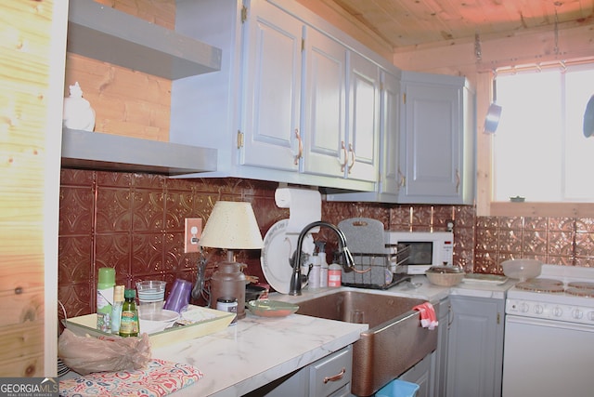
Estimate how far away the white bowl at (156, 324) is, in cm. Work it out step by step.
Opposite edges: (139, 320), (179, 317)
Actual size ≈ 12.9 cm
Size in pixels = sqrt((179 - 139)^2 + (320 - 317)^2) = 40 px
Focal length ≈ 510 px
Depth = focal length * actual size / size in pixels = 510 * 12.9 / 40 = 164.5 cm
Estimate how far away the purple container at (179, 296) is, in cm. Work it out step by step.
Opposite edges: (185, 279), (173, 311)
Actual size ≈ 12.3 cm
Size in pixels = sqrt((185 - 173)^2 + (311 - 279)^2) = 34 px
Depth = focal length * actual size / size in pixels = 510 * 12.3 / 34 = 184.5 cm
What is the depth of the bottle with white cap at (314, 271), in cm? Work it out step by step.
Opposite edges: (315, 253), (313, 289)
Actual size ≈ 18.7 cm
Size in pixels = sqrt((315 - 313)^2 + (289 - 253)^2) = 36 px
Depth = focal length * actual size / size in pixels = 510 * 18.7 / 36 = 264.9 cm
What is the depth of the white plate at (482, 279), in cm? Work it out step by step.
Opposite edges: (464, 277), (508, 281)
Actual size ≈ 27.3 cm
Size in pixels = sqrt((508 - 464)^2 + (281 - 277)^2) = 44 px
Depth = focal length * actual size / size in pixels = 510 * 27.3 / 44 = 316.4 cm
